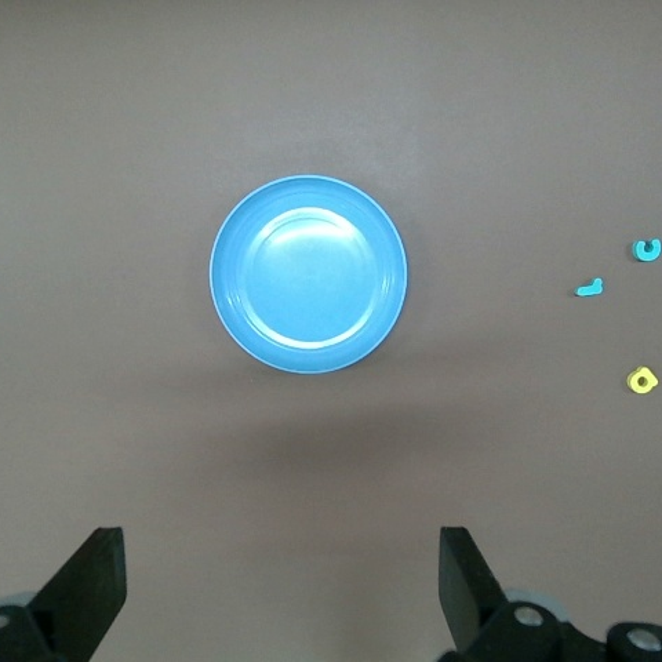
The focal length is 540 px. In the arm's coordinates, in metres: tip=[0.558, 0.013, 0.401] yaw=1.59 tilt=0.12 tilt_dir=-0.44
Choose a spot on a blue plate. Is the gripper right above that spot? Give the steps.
Blue plate: pixel (309, 273)
Where the gripper would land: (327, 322)
Error right in the image ≈ -0.018 m
Error up in the image ≈ 0.051 m
Image right, in the arm's axes = (cos(yaw), sin(yaw)) = (cos(1.59), sin(1.59)) = (-0.019, 1.000)
Image up, in the arm's axes = (-sin(yaw), cos(yaw)) = (-1.000, -0.019)
Move = error right × image right + error up × image up = -0.018 × (-0.019, 1.000) + 0.051 × (-1.000, -0.019) = (-0.051, -0.019) m
Goal = tip + move = (0.558, 0.013) + (-0.051, -0.019) = (0.507, -0.006) m
Distance to move = √((-0.051)² + (-0.019)²) = 0.054 m
Lined up (within 0.02 m)? 0.054 ≥ 0.02, so no
